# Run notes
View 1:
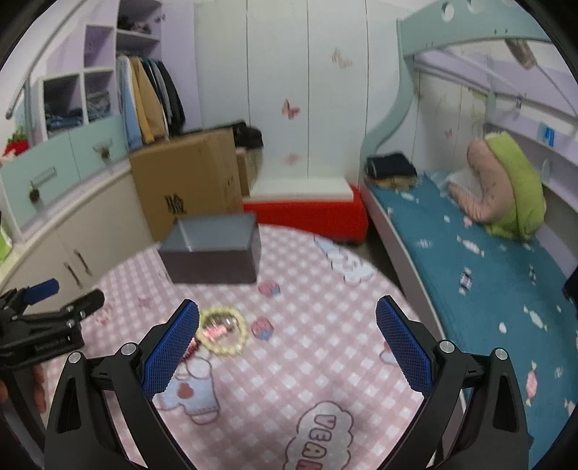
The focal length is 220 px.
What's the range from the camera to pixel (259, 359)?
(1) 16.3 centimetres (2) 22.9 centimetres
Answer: 2
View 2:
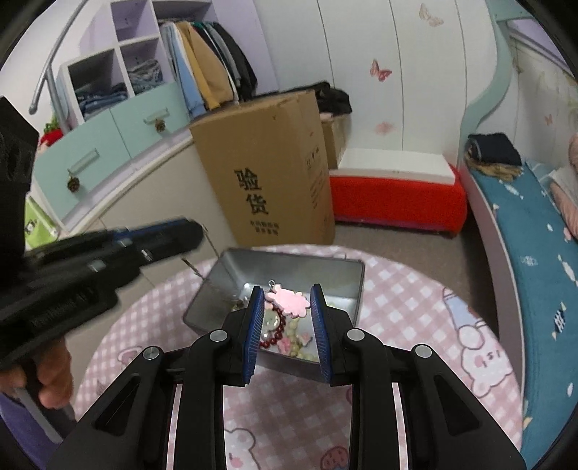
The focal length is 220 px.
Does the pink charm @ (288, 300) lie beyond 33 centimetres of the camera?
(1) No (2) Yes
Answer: 1
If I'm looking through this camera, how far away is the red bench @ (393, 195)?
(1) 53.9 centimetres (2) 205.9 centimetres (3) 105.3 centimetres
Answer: 3
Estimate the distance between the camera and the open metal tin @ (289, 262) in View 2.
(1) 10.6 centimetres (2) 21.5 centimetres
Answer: 2
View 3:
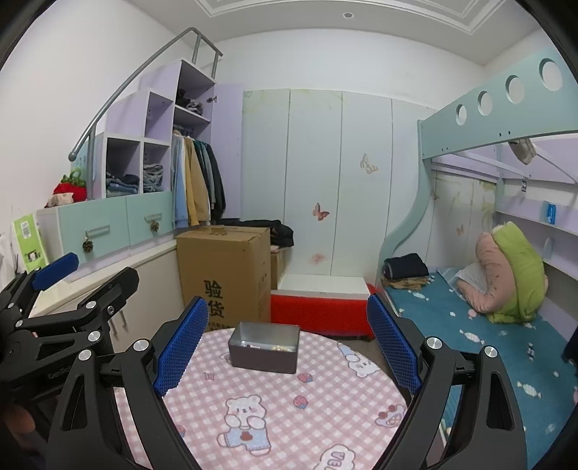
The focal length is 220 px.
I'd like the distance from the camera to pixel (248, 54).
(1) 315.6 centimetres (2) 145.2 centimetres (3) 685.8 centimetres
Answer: 2
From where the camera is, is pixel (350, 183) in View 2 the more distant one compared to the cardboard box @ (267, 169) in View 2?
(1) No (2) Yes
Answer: 2
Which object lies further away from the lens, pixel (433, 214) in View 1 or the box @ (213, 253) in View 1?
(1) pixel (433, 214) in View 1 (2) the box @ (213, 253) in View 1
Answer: 1
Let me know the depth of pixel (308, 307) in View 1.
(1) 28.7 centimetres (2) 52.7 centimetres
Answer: 1
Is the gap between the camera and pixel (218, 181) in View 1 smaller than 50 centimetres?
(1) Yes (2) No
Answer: 2
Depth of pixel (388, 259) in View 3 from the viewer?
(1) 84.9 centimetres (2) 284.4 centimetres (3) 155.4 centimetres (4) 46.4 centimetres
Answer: 3
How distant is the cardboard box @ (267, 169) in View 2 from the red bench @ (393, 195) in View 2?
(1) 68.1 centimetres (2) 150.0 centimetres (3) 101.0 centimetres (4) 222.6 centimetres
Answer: 1
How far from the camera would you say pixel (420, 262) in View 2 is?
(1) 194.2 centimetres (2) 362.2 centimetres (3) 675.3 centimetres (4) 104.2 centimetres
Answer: 4
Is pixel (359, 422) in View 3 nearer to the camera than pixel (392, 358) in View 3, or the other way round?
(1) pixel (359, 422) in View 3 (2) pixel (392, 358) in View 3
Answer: 2
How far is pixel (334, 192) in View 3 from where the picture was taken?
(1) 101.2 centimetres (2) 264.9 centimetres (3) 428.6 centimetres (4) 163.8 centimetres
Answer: 4
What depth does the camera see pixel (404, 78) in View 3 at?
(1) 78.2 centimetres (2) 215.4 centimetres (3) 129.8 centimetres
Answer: 3
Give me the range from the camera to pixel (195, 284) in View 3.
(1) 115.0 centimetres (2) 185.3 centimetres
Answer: 1
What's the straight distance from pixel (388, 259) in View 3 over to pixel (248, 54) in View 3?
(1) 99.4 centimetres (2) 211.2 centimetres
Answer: 2
